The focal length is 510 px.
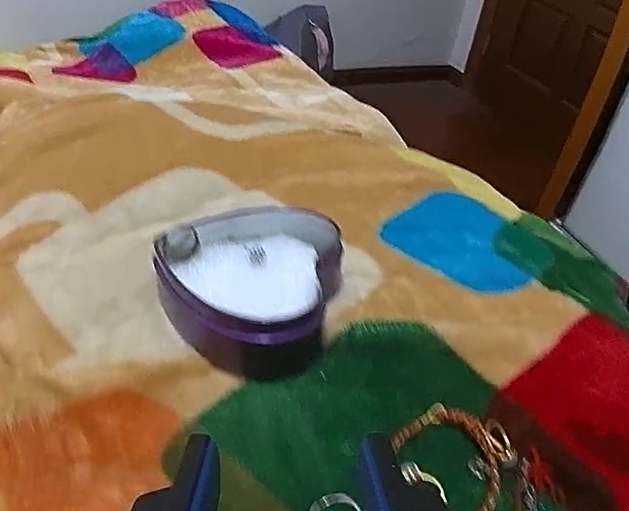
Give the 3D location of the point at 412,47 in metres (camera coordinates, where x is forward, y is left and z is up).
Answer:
(2.067, -0.424, 0.907)

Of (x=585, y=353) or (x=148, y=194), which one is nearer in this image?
(x=585, y=353)

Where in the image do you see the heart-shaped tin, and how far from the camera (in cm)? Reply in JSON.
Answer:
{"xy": [249, 301], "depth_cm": 24.0}

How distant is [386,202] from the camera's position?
358 millimetres

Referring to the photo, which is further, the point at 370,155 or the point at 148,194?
the point at 370,155

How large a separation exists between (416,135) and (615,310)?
1.566m

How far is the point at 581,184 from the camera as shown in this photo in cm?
120.3

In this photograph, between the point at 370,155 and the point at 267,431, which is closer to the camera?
the point at 267,431

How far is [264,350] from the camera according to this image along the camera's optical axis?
22.2 cm

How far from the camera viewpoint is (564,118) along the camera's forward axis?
69.81 inches

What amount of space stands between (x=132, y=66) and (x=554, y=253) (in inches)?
24.74

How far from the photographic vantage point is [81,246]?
290 millimetres

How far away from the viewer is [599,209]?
117.5 centimetres

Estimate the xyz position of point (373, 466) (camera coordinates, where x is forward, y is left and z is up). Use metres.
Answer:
(0.099, -0.012, -0.043)

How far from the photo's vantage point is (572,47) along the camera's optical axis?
1650 mm

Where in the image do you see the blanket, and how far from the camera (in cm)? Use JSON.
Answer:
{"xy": [57, 318], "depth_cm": 24.3}

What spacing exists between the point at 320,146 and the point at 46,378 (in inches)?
11.01

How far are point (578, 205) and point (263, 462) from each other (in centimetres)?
128.2

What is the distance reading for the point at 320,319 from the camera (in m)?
0.232
